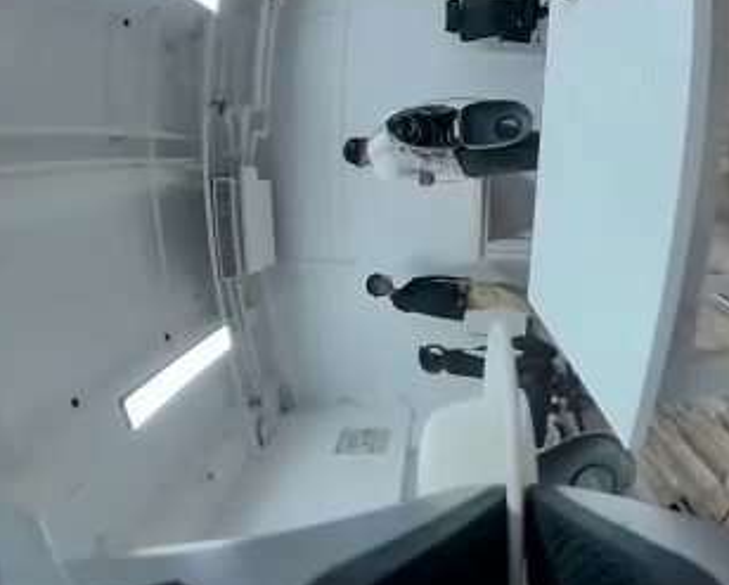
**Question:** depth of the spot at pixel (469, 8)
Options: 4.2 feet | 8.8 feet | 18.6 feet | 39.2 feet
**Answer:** 8.8 feet

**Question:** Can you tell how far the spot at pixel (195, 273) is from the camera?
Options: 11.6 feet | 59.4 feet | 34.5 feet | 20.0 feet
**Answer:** 11.6 feet

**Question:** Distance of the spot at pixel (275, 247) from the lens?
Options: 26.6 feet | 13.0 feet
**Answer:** 13.0 feet

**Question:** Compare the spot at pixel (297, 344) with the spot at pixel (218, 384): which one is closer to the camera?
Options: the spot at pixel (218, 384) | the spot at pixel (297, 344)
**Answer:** the spot at pixel (218, 384)

